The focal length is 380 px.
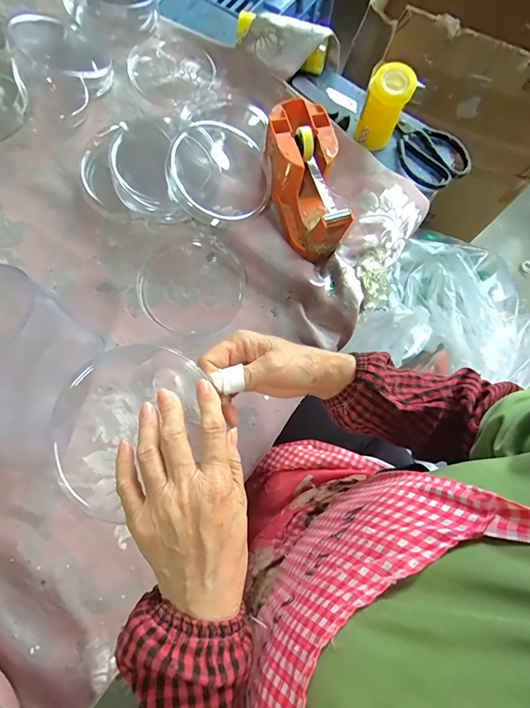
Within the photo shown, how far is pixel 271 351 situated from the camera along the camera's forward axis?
31.3cm

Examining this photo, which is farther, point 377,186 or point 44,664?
point 377,186

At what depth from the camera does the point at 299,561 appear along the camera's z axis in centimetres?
31.1

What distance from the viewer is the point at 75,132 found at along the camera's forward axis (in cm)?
52.6

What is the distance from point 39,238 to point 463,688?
56.8 cm

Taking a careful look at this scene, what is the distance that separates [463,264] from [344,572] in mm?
780

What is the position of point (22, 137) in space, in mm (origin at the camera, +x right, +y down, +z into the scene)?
(-331, -296, 523)

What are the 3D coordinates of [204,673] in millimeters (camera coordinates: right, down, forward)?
(-34, 182, 218)

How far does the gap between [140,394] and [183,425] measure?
197 mm

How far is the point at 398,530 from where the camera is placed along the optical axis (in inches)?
9.29

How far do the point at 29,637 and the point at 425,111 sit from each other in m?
1.094

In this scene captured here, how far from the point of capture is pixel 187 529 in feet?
0.785

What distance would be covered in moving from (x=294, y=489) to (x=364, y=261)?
297 millimetres

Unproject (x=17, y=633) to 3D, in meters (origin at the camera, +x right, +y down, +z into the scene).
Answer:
(-0.232, 0.262, 0.358)

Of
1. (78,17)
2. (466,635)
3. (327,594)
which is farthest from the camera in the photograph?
(78,17)

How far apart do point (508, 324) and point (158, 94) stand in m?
0.885

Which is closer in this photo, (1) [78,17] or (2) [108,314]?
(2) [108,314]

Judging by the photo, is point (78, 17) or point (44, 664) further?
point (78, 17)

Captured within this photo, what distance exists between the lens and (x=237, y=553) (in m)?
0.247

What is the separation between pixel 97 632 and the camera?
366mm

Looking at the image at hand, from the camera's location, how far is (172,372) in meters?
0.442

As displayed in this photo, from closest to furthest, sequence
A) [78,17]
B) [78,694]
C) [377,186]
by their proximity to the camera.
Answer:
[78,694]
[377,186]
[78,17]

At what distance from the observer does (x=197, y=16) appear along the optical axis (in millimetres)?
605
